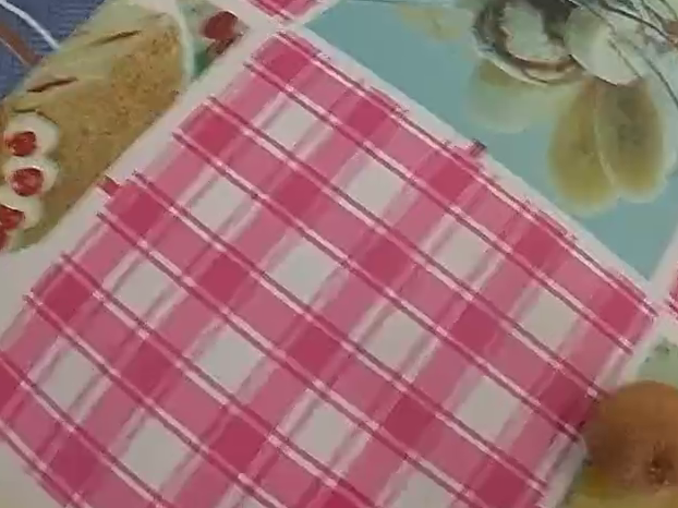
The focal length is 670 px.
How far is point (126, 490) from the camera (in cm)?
13.0
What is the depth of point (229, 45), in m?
0.158
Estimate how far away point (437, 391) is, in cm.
15.1
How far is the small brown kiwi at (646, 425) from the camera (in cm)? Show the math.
True size: about 2.4 cm
Opposite edges: (646, 381), (646, 491)
Apparent size = 491 - 381 = 110 px
Depth = focal length * true size / apparent size = 670 * 2.4 / 110 = 14.6 cm
